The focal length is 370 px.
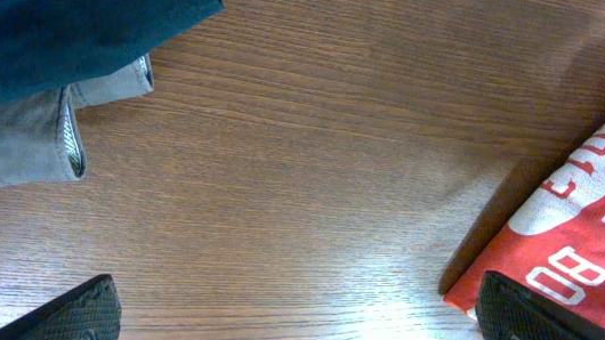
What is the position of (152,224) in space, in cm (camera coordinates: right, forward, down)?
(-10.1, 25.0, 3.7)

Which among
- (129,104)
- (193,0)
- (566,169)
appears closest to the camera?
(193,0)

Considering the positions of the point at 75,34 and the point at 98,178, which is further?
the point at 98,178

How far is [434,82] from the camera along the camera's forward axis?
0.254 m

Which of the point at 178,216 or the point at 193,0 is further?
the point at 178,216

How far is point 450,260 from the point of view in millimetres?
300

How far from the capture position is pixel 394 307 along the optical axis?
0.304 metres

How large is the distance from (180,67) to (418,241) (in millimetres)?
212

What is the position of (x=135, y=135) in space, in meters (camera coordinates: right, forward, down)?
(-0.105, 0.231, -0.022)

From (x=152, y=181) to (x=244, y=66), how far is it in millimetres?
96

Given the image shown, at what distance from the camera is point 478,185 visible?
0.930ft

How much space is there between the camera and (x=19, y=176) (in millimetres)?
187

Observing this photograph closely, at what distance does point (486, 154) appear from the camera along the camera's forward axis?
27.7 cm

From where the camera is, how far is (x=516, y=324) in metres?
0.080

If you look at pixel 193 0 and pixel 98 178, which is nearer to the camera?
pixel 193 0

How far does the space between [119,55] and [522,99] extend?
0.264 meters

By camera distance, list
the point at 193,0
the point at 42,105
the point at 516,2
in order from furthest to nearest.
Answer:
the point at 516,2 > the point at 42,105 > the point at 193,0

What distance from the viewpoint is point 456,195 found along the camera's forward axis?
283 mm

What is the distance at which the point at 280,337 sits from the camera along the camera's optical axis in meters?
0.294

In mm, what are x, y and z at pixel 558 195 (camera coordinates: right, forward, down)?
(187, 270, 19)

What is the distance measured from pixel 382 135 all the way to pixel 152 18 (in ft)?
0.544

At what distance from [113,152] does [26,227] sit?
0.251ft

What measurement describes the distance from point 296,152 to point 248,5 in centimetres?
9.7
